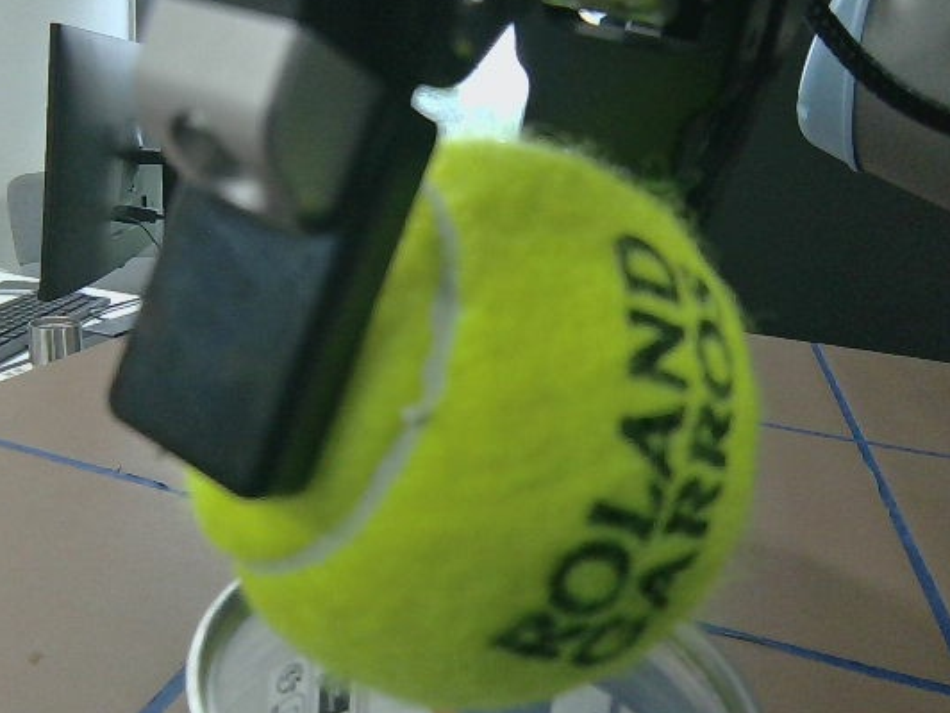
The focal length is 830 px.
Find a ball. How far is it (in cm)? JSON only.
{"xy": [527, 499], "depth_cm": 8.1}
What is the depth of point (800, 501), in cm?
68.2
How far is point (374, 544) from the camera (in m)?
0.084
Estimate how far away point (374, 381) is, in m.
0.082
